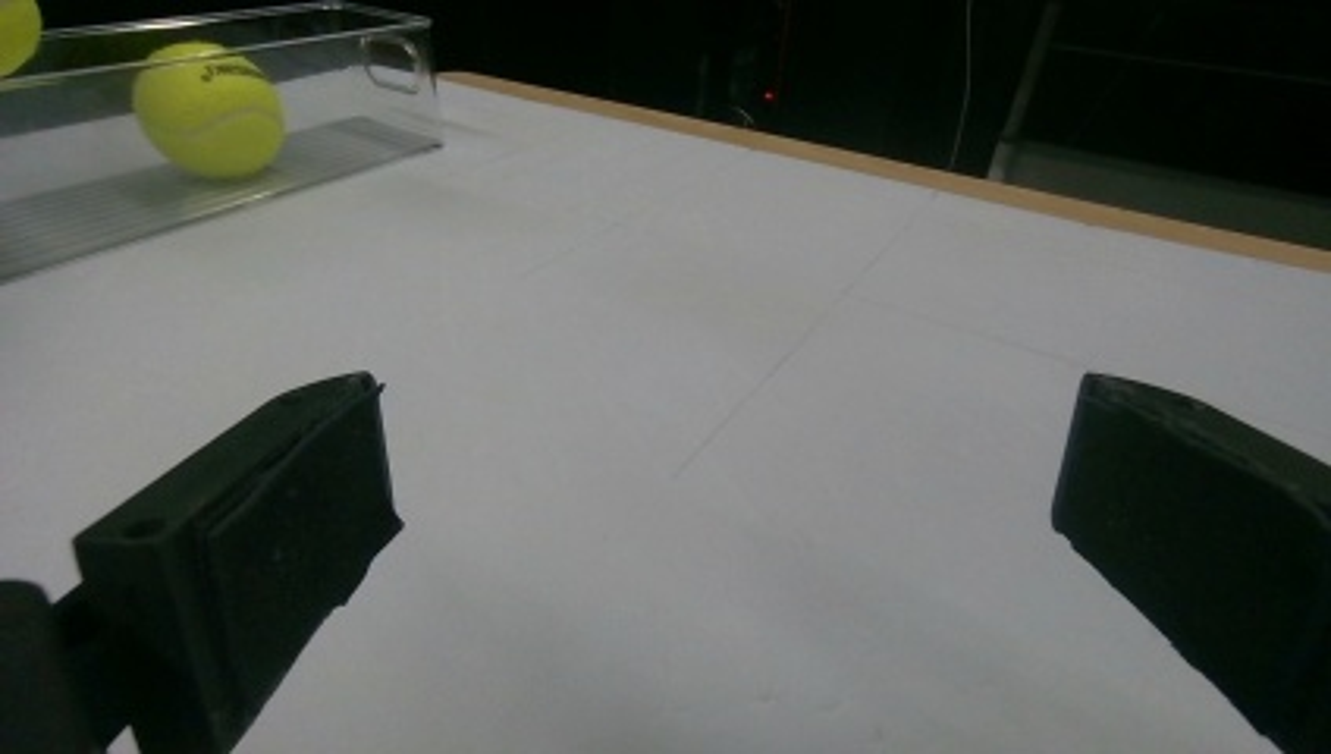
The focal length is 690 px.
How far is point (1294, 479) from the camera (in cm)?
6.4
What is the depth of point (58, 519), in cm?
17.8
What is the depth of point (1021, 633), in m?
0.162
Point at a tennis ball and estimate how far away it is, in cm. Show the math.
Position in the image: (205, 95)
Edges: (164, 154), (252, 65)
Span in the image = sqrt((252 - 164)^2 + (154 - 65)^2) = 125 px
True span: about 5.8 cm
Distance = focal length * true span / span in the image = 690 * 5.8 / 125 = 32.0 cm
